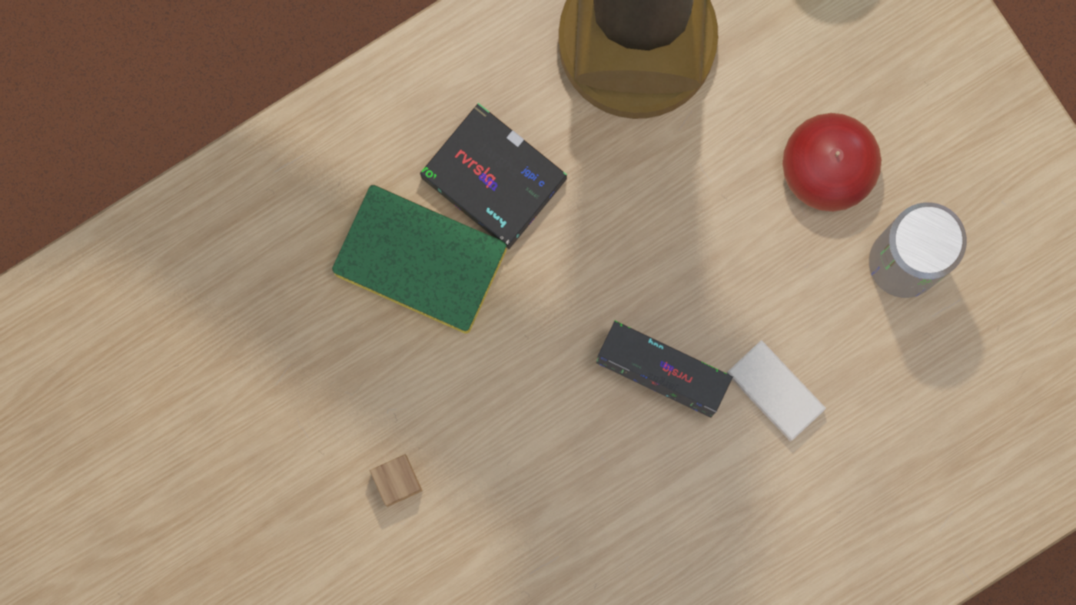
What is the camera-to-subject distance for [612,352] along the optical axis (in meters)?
2.000

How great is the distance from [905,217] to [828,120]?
0.396ft

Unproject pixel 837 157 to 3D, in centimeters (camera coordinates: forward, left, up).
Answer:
(202.2, -21.2, 10.3)

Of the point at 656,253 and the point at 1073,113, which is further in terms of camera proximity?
the point at 1073,113

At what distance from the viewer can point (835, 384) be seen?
2.071m

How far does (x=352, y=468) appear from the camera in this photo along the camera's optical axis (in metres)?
2.066

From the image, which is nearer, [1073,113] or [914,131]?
[914,131]

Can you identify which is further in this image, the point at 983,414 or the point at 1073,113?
the point at 1073,113

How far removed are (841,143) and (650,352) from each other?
20.2 cm

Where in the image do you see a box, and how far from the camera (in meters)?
(493,176), 2.058 meters

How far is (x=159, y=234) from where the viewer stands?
82.04 inches

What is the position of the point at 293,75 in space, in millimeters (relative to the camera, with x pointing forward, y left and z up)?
(3020, 258, 240)

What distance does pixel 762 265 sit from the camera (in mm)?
2080

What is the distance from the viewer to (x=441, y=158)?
2.060 m

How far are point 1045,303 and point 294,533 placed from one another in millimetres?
570

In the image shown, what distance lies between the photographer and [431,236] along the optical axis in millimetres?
2056

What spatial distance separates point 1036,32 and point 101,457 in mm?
1335

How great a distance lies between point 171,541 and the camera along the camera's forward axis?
2.061m
